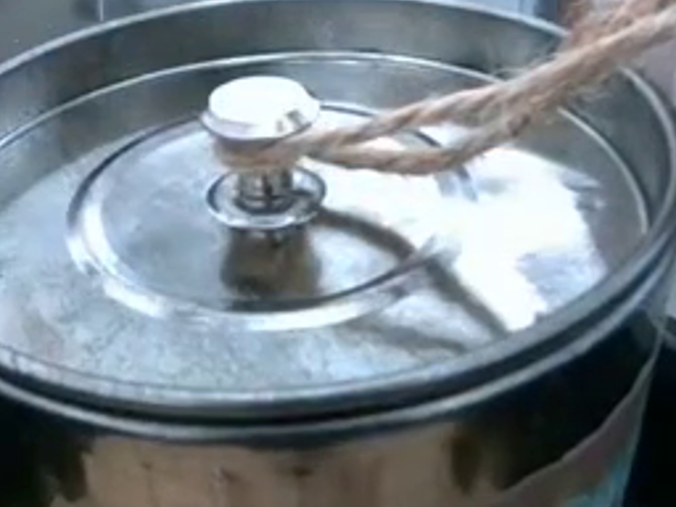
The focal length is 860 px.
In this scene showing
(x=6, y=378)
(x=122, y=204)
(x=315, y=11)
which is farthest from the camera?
(x=315, y=11)

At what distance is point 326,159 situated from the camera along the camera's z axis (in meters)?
0.092

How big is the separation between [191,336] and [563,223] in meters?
0.038

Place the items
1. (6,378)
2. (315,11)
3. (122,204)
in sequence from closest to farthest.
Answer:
(6,378), (122,204), (315,11)

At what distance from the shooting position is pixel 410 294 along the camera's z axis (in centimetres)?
8.0

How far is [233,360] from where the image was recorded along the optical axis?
7.4 centimetres

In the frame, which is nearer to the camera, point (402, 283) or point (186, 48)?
point (402, 283)

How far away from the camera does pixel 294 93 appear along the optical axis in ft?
0.306

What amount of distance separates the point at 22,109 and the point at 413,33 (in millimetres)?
54

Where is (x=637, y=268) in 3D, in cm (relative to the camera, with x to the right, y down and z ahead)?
(2.5, 0.1, 7.8)

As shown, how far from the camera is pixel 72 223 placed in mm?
94

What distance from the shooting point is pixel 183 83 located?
0.395ft

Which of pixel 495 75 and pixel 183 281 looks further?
pixel 495 75

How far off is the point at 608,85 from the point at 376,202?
29 mm

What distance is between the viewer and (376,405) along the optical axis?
6.7 centimetres

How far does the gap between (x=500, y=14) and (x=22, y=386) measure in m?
0.075

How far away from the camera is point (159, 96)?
11.8 centimetres

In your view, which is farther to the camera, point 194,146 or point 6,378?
point 194,146

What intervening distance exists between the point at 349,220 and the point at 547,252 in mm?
19

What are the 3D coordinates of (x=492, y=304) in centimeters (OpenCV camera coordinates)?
(1.3, 0.4, 7.8)

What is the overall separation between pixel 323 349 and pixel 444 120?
0.034m

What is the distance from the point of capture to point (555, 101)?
0.096 meters

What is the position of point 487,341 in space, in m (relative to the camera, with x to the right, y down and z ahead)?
(0.012, 0.007, 0.076)
